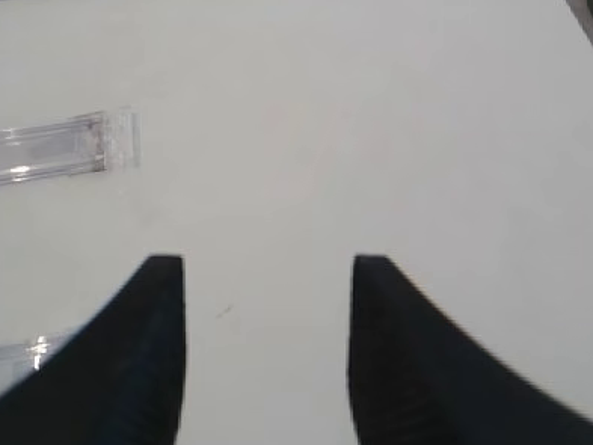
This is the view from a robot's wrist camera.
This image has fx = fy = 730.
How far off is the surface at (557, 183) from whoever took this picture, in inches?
Close to 15.3 in.
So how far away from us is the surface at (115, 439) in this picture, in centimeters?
7.2 cm.
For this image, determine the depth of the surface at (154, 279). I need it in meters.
Around 0.106 m.
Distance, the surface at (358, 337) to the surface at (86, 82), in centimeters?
Looks like 35.3 cm.
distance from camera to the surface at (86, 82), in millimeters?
Roughly 425 mm.
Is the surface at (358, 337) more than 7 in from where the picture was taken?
No
